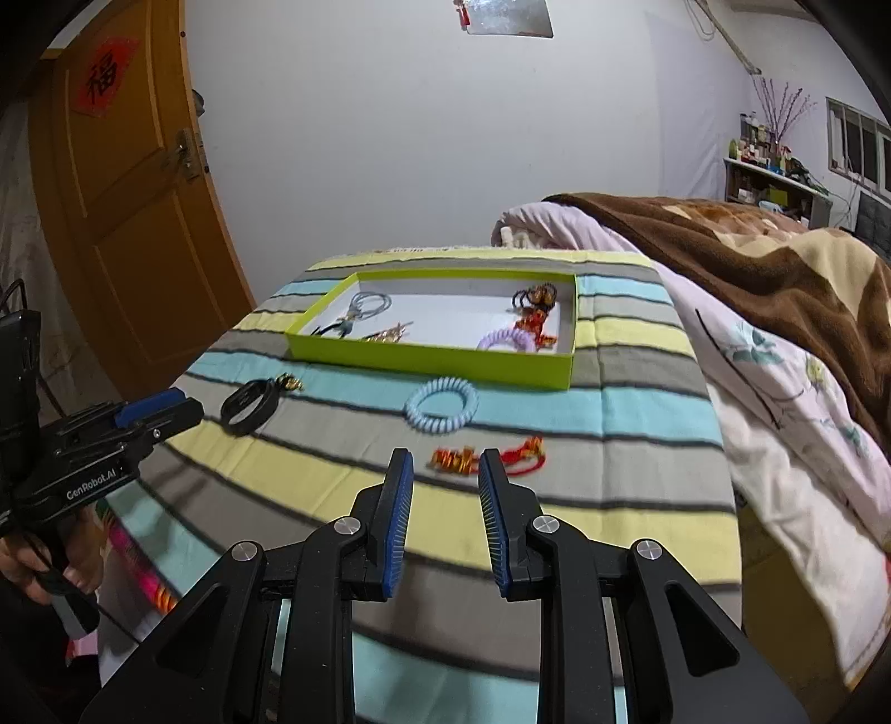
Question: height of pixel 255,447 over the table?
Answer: 0.0 inches

